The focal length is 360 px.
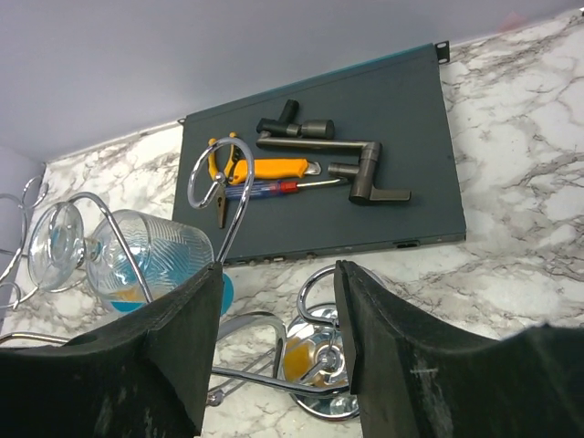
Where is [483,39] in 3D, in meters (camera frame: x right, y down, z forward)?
(0.282, -0.273, 0.530)

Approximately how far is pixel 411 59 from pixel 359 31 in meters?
0.087

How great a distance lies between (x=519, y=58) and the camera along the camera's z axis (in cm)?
49.8

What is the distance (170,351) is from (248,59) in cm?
58.6

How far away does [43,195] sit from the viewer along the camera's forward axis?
0.846m

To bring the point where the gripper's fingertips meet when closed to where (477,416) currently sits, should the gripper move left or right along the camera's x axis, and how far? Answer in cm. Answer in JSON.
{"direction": "right", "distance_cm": 2.7}

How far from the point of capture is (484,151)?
1.564 ft

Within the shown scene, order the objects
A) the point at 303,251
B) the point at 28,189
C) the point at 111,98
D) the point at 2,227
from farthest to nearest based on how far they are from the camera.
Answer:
the point at 28,189 → the point at 2,227 → the point at 111,98 → the point at 303,251

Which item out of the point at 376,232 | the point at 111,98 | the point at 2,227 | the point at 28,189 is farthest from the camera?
the point at 28,189

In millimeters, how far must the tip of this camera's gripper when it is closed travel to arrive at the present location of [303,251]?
342

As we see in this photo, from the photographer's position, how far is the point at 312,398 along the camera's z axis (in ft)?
1.486

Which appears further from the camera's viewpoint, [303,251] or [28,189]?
[28,189]

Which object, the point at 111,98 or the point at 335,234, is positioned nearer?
the point at 335,234

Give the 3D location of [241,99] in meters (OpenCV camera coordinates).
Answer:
(-0.094, -0.214, 0.628)

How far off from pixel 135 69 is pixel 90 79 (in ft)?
0.316

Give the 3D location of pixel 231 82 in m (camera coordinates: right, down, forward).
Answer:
(-0.114, -0.249, 0.638)

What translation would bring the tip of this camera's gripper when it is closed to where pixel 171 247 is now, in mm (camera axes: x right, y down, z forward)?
(-91, 1, 130)

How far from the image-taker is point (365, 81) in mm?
535

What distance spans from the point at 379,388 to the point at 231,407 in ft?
1.617

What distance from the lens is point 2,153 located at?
851mm

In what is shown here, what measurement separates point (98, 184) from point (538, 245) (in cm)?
81.5

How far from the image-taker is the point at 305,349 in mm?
466

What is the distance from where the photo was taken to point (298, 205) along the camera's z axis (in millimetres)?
511

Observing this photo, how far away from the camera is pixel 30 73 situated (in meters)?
0.629

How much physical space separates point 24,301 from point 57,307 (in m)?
0.106

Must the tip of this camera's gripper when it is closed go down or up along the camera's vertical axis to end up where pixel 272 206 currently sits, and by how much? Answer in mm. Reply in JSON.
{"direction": "up", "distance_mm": 41}
